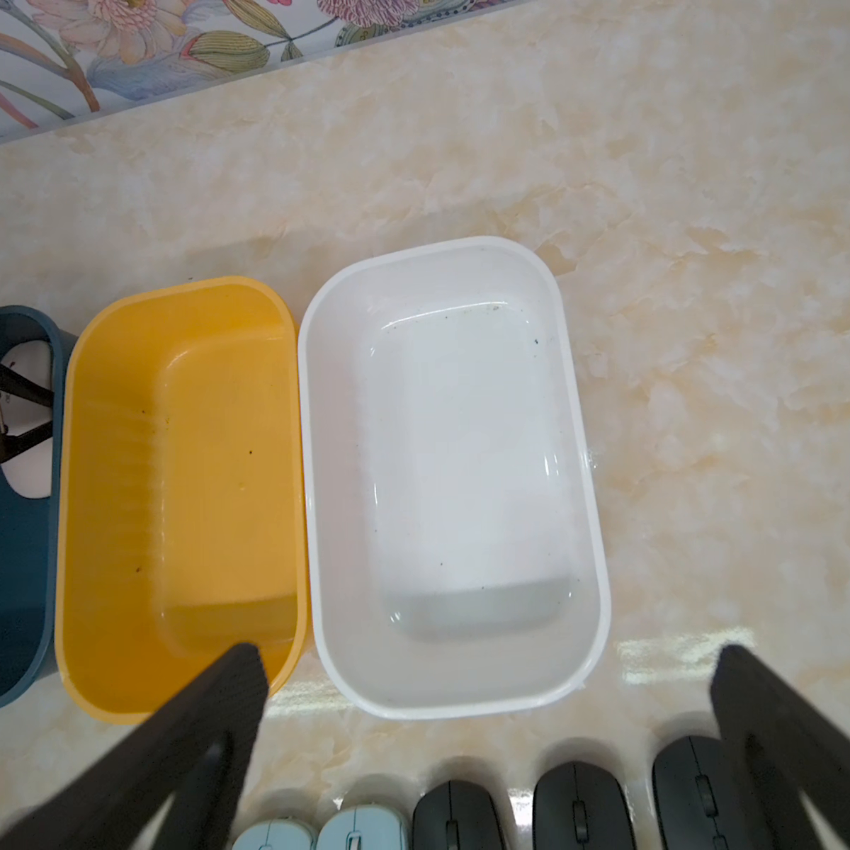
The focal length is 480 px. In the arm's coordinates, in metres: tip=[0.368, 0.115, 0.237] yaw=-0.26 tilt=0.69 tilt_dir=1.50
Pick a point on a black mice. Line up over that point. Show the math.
Black mice: pixel (581, 816)
Where the gripper would land: (540, 568)
Gap right in the picture ~ 0.022 m
Gap up in the picture ~ -0.122 m
Picture right, in the arm's axes = (cos(yaw), sin(yaw)) = (cos(-0.26), sin(-0.26)) = (0.966, -0.257)
Picture up, in the arm's axes = (-sin(yaw), cos(yaw)) = (0.257, 0.966)
Move = gap right * picture right + gap up * picture up = 0.022 * (0.966, -0.257) + (-0.122) * (0.257, 0.966) = (-0.010, -0.124) m
New position = tip + move = (0.368, 0.115) + (-0.010, -0.124) = (0.358, -0.009) m
Distance to move = sqrt((-0.010)**2 + (-0.124)**2) = 0.124 m
Already lined up (within 0.02 m)? 0.124 >= 0.02, so no
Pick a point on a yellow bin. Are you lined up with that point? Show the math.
Yellow bin: pixel (185, 576)
Where the gripper would land: (540, 568)
Gap right in the picture ~ -0.256 m
Gap up in the picture ~ -0.013 m
Picture right, in the arm's axes = (cos(yaw), sin(yaw)) = (cos(-0.26), sin(-0.26)) = (0.966, -0.257)
Picture up, in the arm's axes = (-sin(yaw), cos(yaw)) = (0.257, 0.966)
Move = gap right * picture right + gap up * picture up = -0.256 * (0.966, -0.257) + (-0.013) * (0.257, 0.966) = (-0.251, 0.053) m
New position = tip + move = (0.368, 0.115) + (-0.251, 0.053) = (0.117, 0.168) m
Distance to move = sqrt((-0.251)**2 + 0.053**2) = 0.257 m
Lined up (within 0.02 m)? 0.257 >= 0.02, so no
